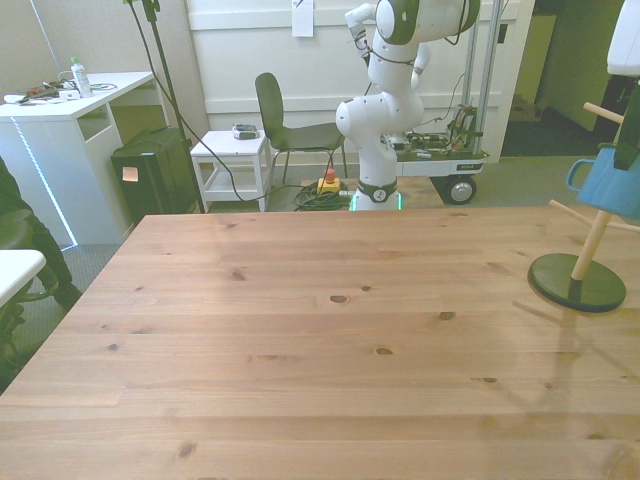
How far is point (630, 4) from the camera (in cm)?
37.6
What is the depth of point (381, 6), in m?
0.766
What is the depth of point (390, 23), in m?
0.758
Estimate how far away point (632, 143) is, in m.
0.458
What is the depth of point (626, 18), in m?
0.377
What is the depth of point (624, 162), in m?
0.471
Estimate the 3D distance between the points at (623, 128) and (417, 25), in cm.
44.1
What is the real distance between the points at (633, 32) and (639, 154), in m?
0.155
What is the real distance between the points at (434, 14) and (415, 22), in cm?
4.1
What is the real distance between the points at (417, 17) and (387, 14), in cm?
5.7
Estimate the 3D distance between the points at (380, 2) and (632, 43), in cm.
52.1
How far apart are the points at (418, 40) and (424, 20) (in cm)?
4.9
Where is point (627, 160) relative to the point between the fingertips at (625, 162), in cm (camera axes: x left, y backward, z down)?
0.5, 1.0, 0.0
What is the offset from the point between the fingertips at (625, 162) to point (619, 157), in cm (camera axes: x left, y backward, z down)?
1.0, 0.4, -0.5
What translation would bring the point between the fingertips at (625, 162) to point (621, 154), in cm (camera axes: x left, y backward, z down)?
1.0, 0.7, -0.8
